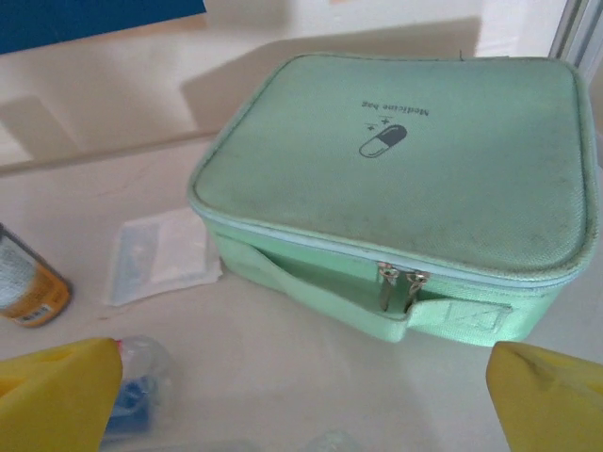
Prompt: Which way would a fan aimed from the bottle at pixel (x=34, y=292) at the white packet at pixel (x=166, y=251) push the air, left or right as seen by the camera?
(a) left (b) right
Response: (b)

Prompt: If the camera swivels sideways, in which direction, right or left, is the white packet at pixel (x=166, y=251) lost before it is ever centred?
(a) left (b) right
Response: (b)

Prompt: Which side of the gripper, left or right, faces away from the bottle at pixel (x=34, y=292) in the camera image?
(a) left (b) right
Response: (b)

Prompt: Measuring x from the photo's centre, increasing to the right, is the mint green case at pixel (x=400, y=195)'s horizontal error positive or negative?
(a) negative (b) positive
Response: (b)

